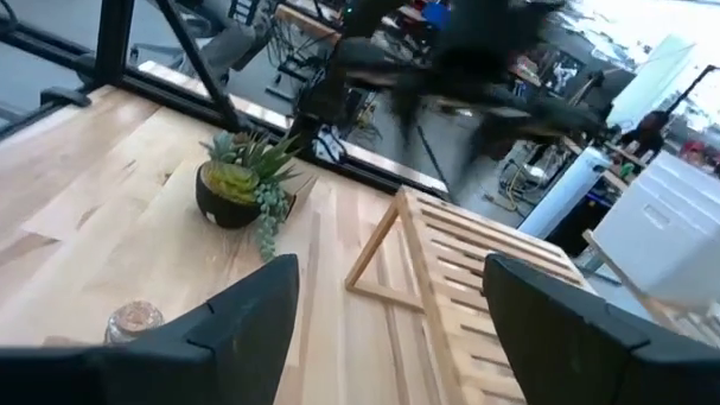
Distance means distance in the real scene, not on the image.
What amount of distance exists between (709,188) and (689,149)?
3.173 m

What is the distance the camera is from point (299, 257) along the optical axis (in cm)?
52.9

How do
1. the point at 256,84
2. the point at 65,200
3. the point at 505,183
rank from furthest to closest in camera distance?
1. the point at 505,183
2. the point at 256,84
3. the point at 65,200

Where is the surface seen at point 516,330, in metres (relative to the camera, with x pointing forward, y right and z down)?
(0.087, 0.035, 0.029)

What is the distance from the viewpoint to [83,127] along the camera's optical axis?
1.777 feet

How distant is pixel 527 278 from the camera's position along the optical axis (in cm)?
8.4

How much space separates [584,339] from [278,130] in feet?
2.452

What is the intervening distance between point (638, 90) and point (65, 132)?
4272mm

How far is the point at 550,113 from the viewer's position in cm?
27.6

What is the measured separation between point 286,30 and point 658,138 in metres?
3.036

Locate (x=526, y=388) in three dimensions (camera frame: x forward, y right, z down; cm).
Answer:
(8.4, 3.6, 4.1)

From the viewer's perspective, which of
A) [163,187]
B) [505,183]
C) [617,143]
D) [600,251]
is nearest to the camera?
[163,187]

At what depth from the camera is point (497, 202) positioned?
3.212 metres

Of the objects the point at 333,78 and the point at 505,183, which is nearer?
the point at 333,78

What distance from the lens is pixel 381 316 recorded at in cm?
50.9

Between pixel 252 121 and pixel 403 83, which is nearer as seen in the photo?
pixel 403 83

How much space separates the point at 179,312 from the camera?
0.381m

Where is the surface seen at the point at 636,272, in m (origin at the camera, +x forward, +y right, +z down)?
(1.046, 0.752, 0.191)

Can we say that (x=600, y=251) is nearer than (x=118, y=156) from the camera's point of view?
No

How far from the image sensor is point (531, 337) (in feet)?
0.265

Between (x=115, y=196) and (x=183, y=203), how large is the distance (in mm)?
78

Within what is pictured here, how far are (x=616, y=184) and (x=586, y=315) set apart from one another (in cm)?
283.1

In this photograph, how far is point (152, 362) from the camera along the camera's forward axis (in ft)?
0.141
